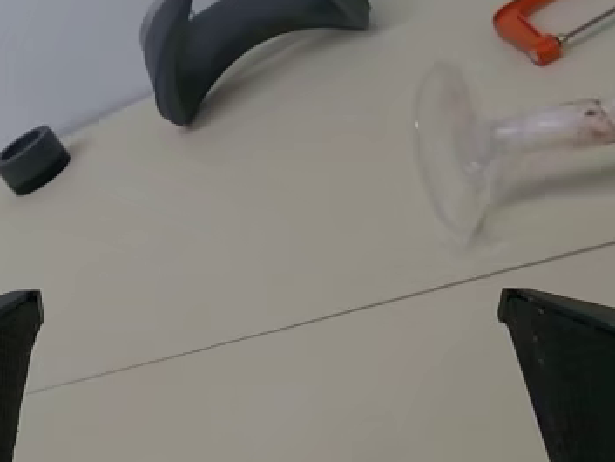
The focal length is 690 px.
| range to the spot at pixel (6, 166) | 22.1 inches. |
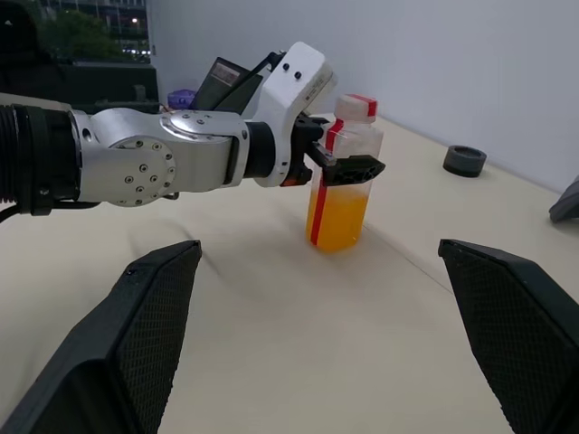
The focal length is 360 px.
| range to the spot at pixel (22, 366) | 9.4 inches. |
